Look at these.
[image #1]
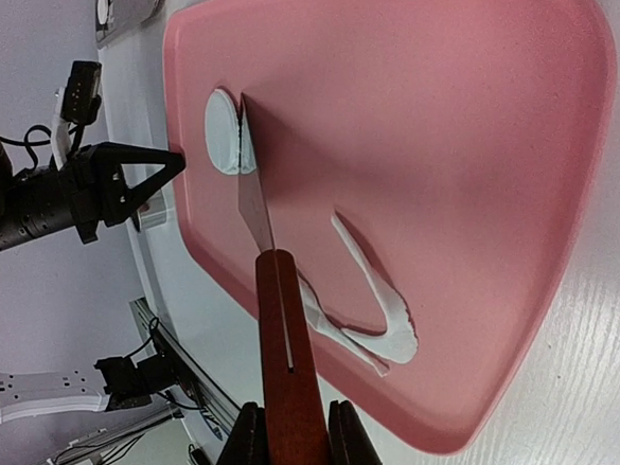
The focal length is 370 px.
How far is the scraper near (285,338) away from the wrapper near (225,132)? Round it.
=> About 18 cm
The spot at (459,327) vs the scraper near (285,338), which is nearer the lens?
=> The scraper near (285,338)
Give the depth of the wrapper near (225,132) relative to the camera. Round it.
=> About 24 cm
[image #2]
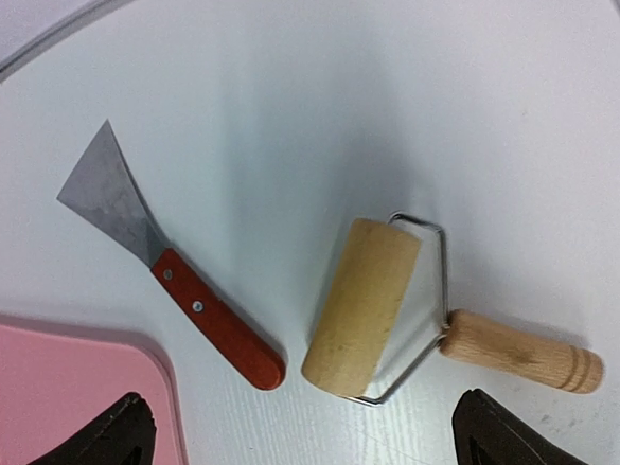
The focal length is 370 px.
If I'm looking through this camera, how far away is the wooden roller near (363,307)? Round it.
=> About 19 cm
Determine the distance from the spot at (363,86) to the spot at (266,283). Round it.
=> About 14 cm
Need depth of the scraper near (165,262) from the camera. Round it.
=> About 23 cm
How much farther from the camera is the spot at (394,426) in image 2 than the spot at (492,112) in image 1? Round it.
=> 10 cm
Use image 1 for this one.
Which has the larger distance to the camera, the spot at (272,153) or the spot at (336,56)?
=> The spot at (272,153)
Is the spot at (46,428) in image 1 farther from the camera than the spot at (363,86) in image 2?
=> Yes
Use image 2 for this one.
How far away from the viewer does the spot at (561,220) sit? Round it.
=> About 20 cm
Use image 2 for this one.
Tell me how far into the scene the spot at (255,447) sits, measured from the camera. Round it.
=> About 23 cm
